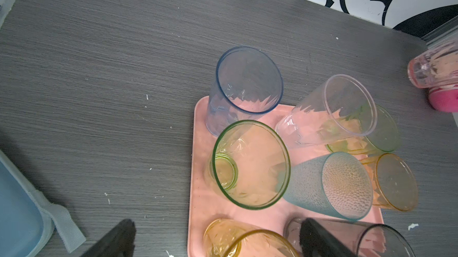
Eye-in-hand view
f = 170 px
Let me know the depth of the tray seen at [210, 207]. -> 28.2 centimetres
